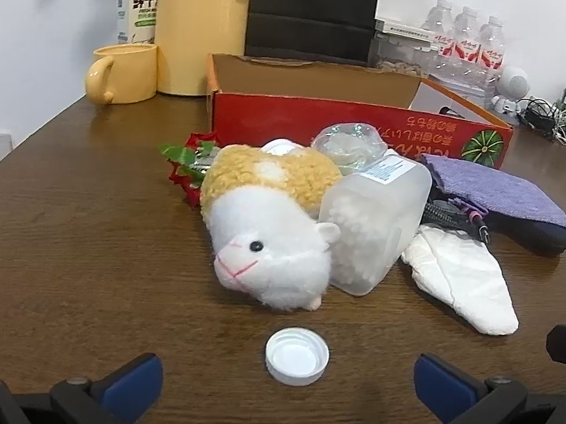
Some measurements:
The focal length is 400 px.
Does moving the yellow mug rightward, as the camera sees it, eat into the gap between it and the small white bottle cap at (296, 353)?
=> yes
Cutting away the image from the bottom up, is the yellow mug gone before the small white bottle cap at (296, 353)?
=> no
Would moving the yellow mug leftward in the camera view bring it horizontally closer to the small white bottle cap at (296, 353)?
=> no
